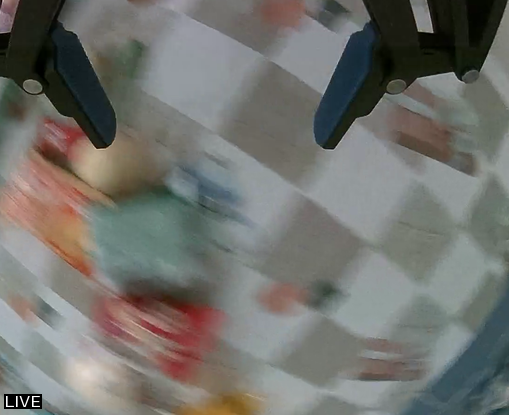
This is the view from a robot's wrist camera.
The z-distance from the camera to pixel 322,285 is 0.20 m.
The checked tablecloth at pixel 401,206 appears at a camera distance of 0.19 m.
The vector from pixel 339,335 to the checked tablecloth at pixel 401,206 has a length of 0.11 m.
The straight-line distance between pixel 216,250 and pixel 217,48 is 0.14 m.
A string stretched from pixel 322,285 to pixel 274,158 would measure 0.10 m.
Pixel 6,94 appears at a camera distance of 0.16 m.
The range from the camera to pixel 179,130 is 0.18 m.
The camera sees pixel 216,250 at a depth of 0.20 m.
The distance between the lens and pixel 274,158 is 0.19 m.
